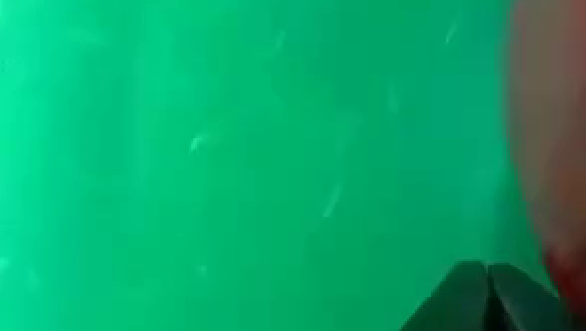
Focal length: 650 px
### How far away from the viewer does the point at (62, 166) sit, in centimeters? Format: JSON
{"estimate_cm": 16}

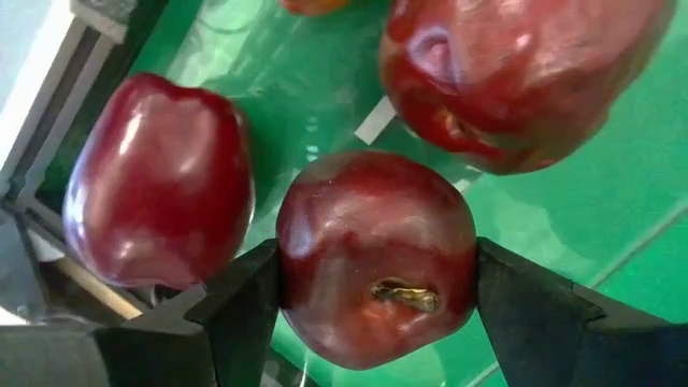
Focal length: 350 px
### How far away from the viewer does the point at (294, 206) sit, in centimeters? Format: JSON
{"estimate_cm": 9}

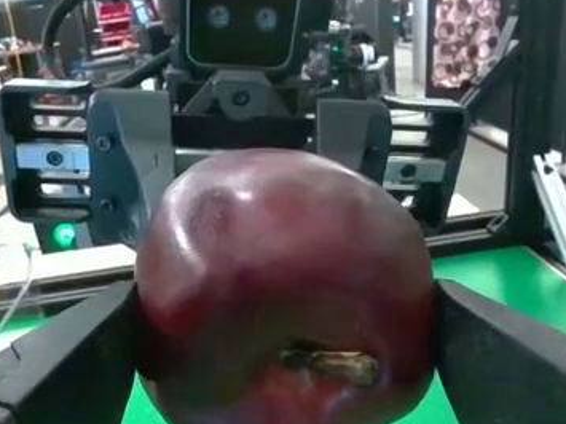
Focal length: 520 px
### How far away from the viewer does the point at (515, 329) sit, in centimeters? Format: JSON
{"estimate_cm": 8}

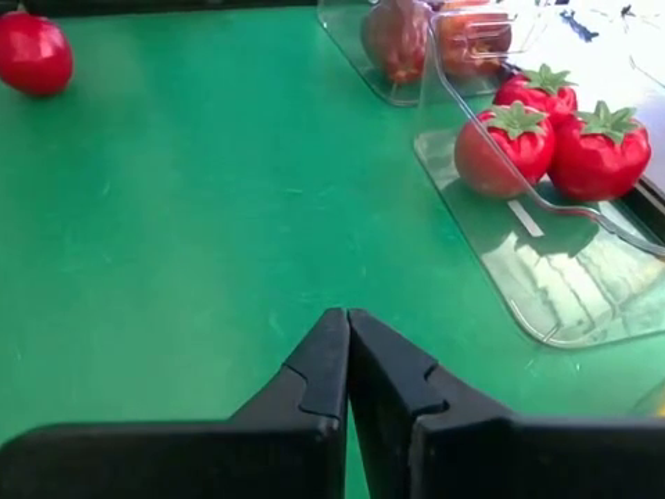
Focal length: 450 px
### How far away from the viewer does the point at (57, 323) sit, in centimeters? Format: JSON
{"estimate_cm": 26}

